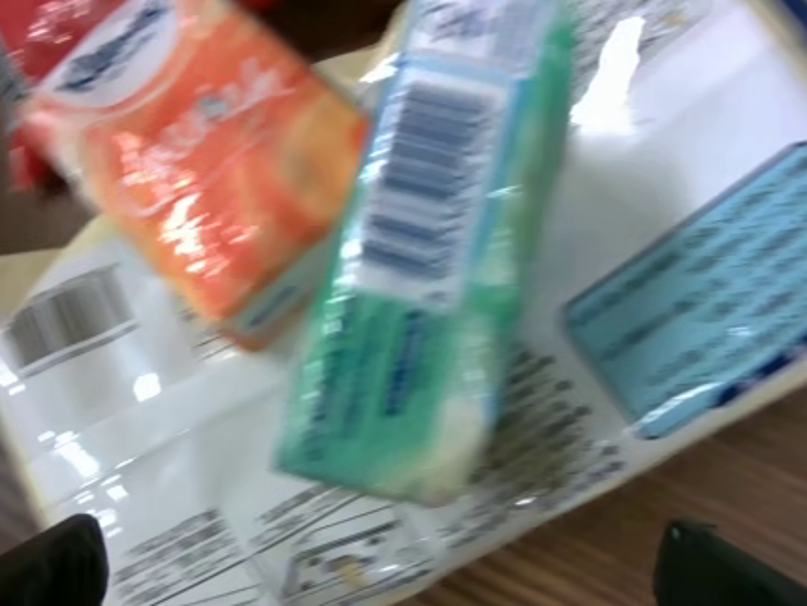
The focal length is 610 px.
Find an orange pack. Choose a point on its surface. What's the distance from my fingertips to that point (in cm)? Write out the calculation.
Where the fingertips would meet: pixel (378, 546), depth ≈ 9.5 cm
Orange pack: pixel (190, 125), depth ≈ 12.3 cm
Ahead = object depth − fingertip depth = 12.3 − 9.5 = 2.8 cm
Right of the fingertips ≈ -3.8 cm
Down from the fingertips ≈ -7.5 cm
Straight-line distance = √(ahead² + right² + down²) = √(2.8² + (-3.8)² + (-7.5)²) = 8.9 cm
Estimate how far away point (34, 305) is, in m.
0.136
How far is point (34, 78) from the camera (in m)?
0.165
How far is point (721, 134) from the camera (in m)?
0.118
